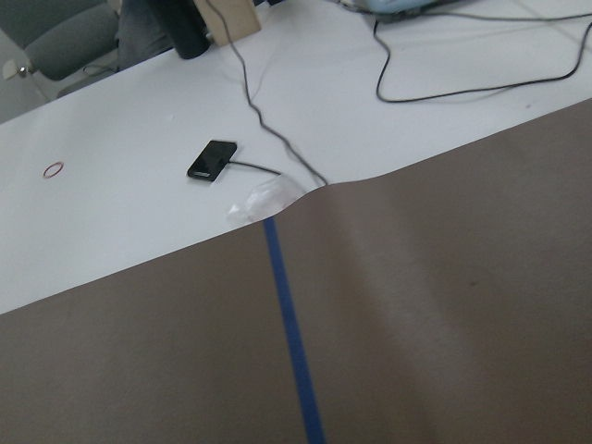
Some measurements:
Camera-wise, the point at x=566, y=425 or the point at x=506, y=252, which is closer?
The point at x=566, y=425.

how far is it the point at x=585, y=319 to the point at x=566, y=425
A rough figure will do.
About 0.06 meters.

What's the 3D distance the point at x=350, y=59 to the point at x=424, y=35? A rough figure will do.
About 0.11 meters.

